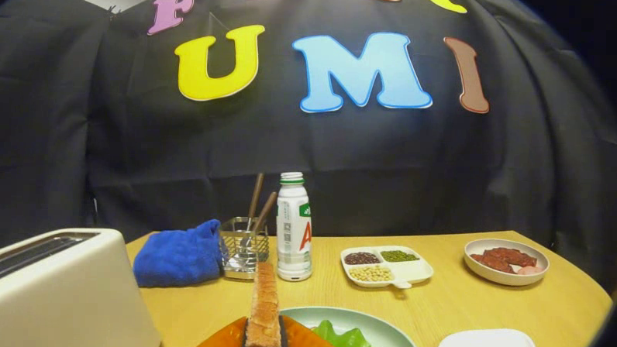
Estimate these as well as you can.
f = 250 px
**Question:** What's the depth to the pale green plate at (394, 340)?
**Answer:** ~8in

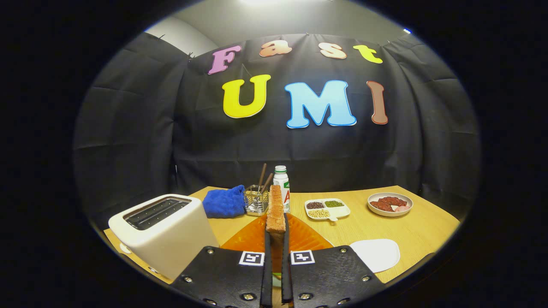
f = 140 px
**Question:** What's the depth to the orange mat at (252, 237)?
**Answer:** ~4in

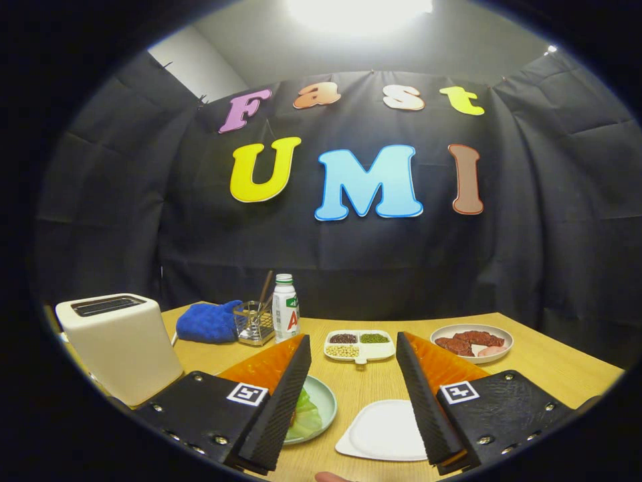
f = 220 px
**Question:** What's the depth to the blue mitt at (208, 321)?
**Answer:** ~19in

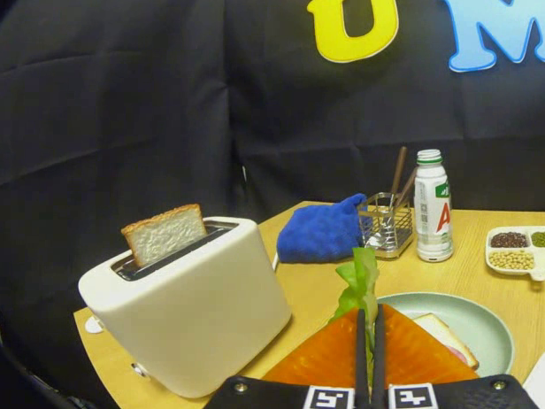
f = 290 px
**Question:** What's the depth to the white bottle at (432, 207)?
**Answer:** ~16in

